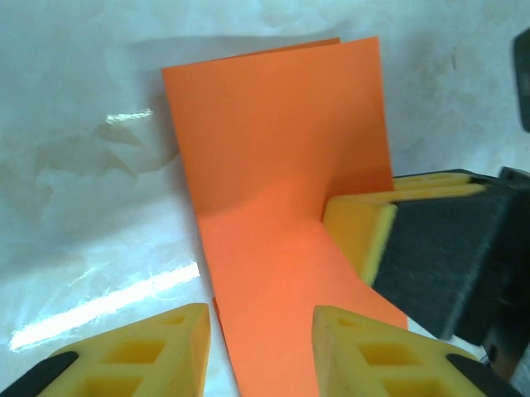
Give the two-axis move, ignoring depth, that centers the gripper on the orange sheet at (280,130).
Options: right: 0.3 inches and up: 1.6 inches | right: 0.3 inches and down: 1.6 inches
right: 0.3 inches and up: 1.6 inches
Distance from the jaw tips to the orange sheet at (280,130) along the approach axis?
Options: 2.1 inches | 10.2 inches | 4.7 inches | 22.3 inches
2.1 inches
